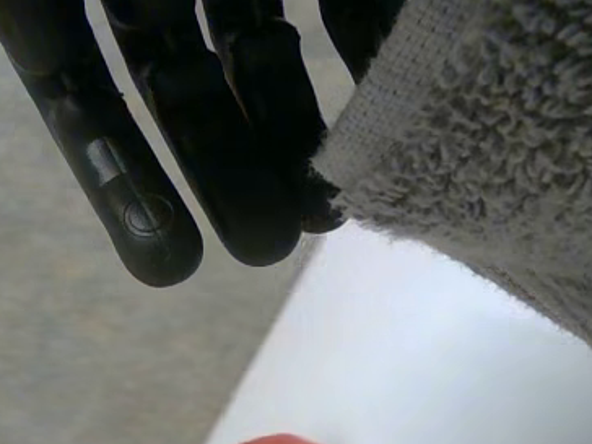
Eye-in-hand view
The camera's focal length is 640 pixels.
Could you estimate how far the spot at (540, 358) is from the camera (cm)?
30.8 cm

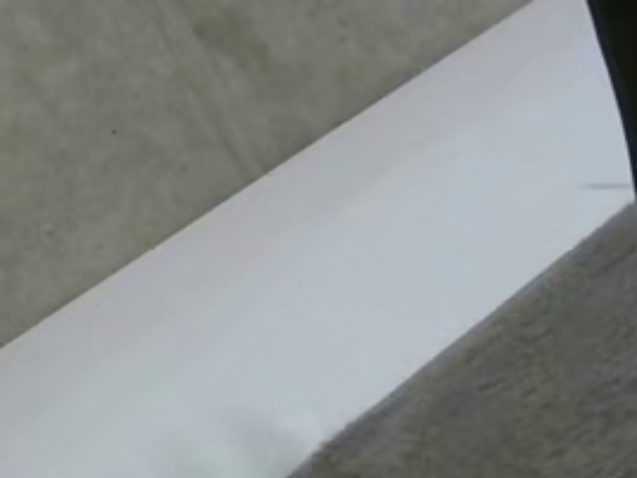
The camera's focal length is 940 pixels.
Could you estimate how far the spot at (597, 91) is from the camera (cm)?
50.1 cm

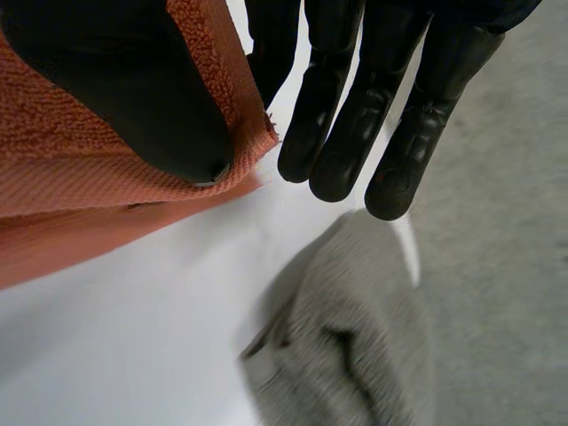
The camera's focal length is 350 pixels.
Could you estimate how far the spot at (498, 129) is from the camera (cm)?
49.5 cm

